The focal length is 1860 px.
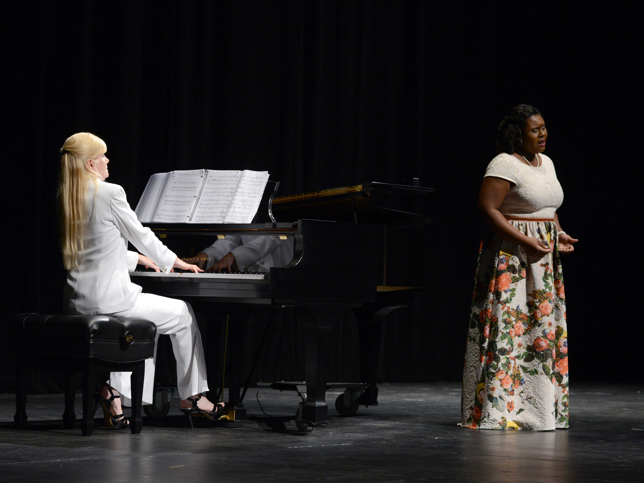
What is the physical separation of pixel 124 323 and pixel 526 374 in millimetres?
1858

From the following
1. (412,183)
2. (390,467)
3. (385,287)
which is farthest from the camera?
(412,183)

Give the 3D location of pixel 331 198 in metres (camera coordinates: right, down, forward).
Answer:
(0.04, -0.20, 8.73)

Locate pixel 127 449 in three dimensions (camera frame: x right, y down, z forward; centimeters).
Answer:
(-69, 74, 666)

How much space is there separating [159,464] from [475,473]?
1.02m

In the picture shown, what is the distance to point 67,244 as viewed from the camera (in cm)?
759

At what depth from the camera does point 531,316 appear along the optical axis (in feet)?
26.8

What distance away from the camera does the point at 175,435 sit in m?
7.56

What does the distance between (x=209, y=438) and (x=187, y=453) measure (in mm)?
860

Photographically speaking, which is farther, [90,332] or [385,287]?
[385,287]

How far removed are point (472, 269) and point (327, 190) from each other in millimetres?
6814

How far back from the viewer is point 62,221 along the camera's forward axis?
7.62 meters

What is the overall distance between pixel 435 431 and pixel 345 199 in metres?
1.20

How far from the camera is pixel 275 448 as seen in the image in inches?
274

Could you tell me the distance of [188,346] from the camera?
7980 millimetres

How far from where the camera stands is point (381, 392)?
40.8 ft

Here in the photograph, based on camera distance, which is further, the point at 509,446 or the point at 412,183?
the point at 412,183

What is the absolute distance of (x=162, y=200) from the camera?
8599 millimetres

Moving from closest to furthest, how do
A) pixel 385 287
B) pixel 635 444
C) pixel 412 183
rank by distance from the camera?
pixel 635 444 → pixel 385 287 → pixel 412 183

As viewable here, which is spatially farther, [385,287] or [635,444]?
[385,287]

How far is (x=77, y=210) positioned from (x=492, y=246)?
6.25ft

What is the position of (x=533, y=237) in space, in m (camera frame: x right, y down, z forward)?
(0.92, -0.02, 8.13)

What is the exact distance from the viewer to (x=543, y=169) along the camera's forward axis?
8361 mm
